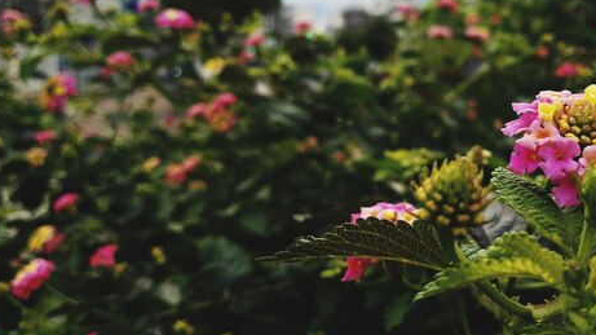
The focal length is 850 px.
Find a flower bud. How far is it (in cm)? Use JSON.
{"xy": [453, 195], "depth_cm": 22.4}
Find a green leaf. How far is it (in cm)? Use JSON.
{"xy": [371, 243], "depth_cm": 21.5}
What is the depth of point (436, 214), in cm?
22.4
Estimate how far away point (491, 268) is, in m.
0.20
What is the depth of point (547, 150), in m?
0.22
